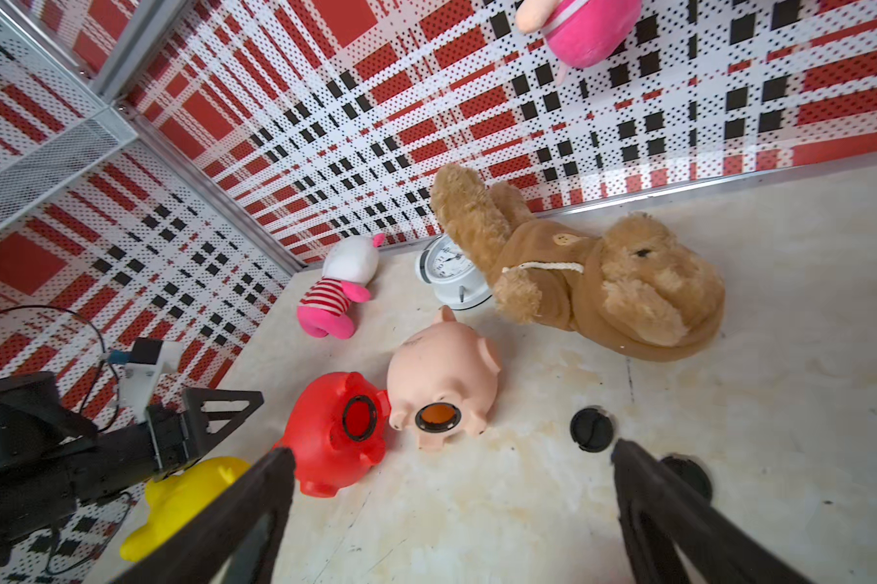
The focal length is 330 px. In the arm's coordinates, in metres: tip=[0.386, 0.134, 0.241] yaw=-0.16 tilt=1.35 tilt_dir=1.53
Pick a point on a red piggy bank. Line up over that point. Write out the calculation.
Red piggy bank: pixel (337, 422)
Spot straight below the gripper: below the image
Offset right in the image ≈ -0.202 m
Offset up in the image ≈ 0.128 m
Image right, in the arm's axes = (cos(yaw), sin(yaw)) = (cos(-0.16), sin(-0.16)) = (0.987, -0.159)
Image up, in the arm's axes = (-sin(yaw), cos(yaw)) = (0.159, 0.987)
Move = offset right × image right + offset up × image up = -0.202 × (0.987, -0.159) + 0.128 × (0.159, 0.987) = (-0.179, 0.158) m
Target = tip + move = (0.386, 0.134) + (-0.179, 0.158) = (0.207, 0.292) m
Length of the move = √((-0.179)² + 0.158²) = 0.239 m
Lined up already (within 0.02 m)? 0.239 ≥ 0.02, so no
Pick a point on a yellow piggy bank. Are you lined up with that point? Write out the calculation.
Yellow piggy bank: pixel (181, 495)
Spot straight below the gripper: below the image
Offset right in the image ≈ -0.388 m
Offset up in the image ≈ 0.086 m
Image right, in the arm's axes = (cos(yaw), sin(yaw)) = (cos(-0.16), sin(-0.16)) = (0.987, -0.159)
Image up, in the arm's axes = (-sin(yaw), cos(yaw)) = (0.159, 0.987)
Move = offset right × image right + offset up × image up = -0.388 × (0.987, -0.159) + 0.086 × (0.159, 0.987) = (-0.369, 0.147) m
Target = tip + move = (0.386, 0.134) + (-0.369, 0.147) = (0.017, 0.281) m
Length of the move = √((-0.369)² + 0.147²) = 0.397 m
Lined up (within 0.02 m)? 0.397 ≥ 0.02, so no
